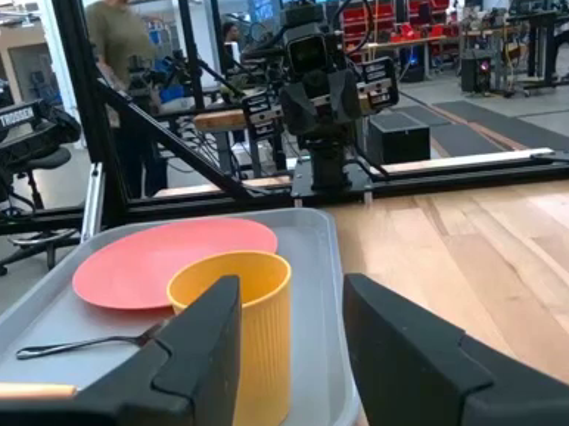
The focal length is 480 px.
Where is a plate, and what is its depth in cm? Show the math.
Position in the image: (123, 277)
Endpoints: (80, 295), (267, 227)
Apparent size = √((267 − 80)² + (295 − 227)²) = 199 px
Physical size ≈ 24.6 cm
Distance = focal length × physical size / apparent size = 480 × 24.6 / 199 = 59.3 cm
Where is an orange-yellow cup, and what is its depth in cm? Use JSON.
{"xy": [260, 267], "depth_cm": 32.9}
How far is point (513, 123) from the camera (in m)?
4.112
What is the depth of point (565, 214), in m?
0.589
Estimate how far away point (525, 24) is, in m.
4.857
